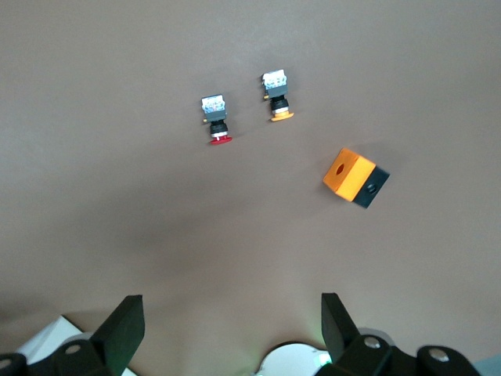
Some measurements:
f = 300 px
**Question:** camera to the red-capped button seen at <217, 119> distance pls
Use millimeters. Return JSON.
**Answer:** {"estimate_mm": 491}

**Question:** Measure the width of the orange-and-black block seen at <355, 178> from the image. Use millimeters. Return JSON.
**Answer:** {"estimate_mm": 93}

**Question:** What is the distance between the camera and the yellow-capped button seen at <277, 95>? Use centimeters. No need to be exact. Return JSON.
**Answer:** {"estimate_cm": 49}

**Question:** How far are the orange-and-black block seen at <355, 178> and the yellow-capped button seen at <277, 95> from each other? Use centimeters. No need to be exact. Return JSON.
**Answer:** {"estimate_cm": 19}

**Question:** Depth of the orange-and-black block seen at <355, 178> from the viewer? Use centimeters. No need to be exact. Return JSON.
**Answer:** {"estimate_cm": 49}

